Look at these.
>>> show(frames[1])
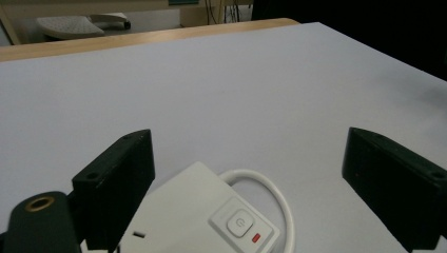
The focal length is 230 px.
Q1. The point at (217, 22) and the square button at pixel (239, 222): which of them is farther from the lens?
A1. The point at (217, 22) lies farther out.

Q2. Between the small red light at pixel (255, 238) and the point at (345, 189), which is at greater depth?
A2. The point at (345, 189), I'd say.

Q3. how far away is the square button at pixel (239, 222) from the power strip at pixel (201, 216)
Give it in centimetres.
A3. Roughly 2.7cm.

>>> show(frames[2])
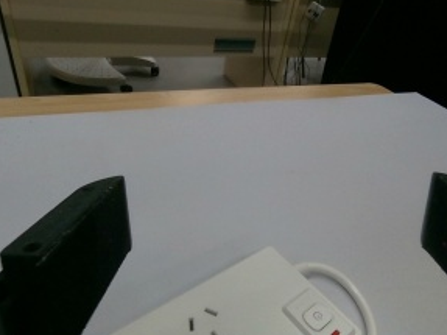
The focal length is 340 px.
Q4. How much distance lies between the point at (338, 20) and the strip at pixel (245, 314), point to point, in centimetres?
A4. About 139.3cm, straight-line.

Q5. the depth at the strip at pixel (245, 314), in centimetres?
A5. Looks like 20.1cm.

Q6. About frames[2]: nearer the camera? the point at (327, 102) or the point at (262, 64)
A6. The point at (327, 102), I think.

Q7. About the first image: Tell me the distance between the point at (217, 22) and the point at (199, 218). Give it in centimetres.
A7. I'd say 158.5cm.

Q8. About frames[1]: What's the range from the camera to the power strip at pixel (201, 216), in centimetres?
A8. Maybe 15.6cm.

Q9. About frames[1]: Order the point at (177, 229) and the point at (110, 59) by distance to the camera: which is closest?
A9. the point at (177, 229)

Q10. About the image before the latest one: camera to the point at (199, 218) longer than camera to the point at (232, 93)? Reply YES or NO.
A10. NO

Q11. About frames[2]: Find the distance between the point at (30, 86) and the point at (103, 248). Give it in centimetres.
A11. That's roughly 153.9cm.

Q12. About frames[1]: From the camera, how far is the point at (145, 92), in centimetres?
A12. The camera is 29.4cm from the point at (145, 92).

